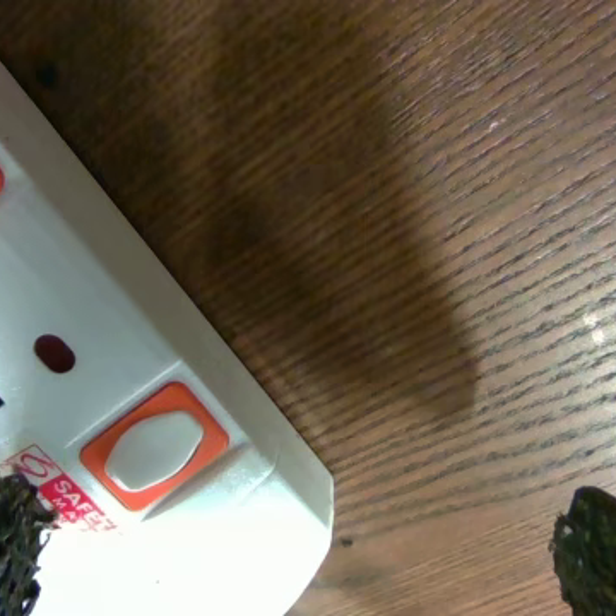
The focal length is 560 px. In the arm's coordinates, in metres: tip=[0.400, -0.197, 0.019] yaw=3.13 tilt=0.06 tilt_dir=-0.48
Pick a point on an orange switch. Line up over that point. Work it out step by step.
Orange switch: at (166, 438)
Going straight down, the gripper lands at: (307, 466)
Offset right in the image ≈ -0.023 m
Offset up in the image ≈ 0.012 m
Image right, in the arm's axes = (cos(yaw), sin(yaw)) = (cos(3.13), sin(3.13)) = (-1.000, 0.012)
Image up, in the arm's axes = (-sin(yaw), cos(yaw)) = (-0.012, -1.000)
Move = offset right × image right + offset up × image up = -0.023 × (-1.000, 0.012) + 0.012 × (-0.012, -1.000) = (0.023, -0.012) m
Target = tip + move = (0.400, -0.197) + (0.023, -0.012) = (0.423, -0.209) m
Distance to move = √(0.023² + (-0.012)²) = 0.026 m
Lined up before the move (within 0.02 m)? 0.026 ≥ 0.02, so no
